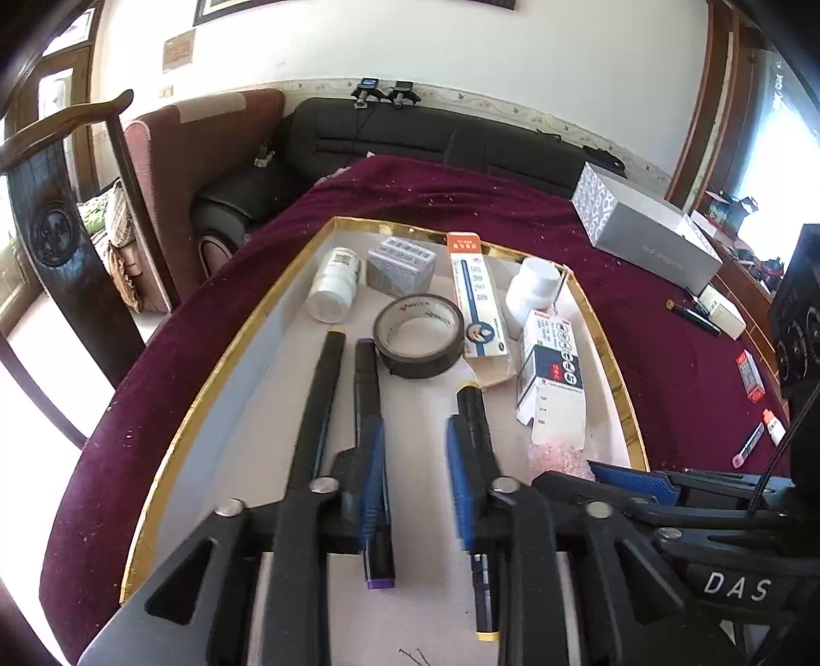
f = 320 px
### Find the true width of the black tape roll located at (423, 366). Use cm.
Approximately 5.4cm.

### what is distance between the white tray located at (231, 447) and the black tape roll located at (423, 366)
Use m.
I get 0.117m.

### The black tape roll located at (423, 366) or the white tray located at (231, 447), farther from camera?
the black tape roll

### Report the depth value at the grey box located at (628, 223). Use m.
That's 0.377m.

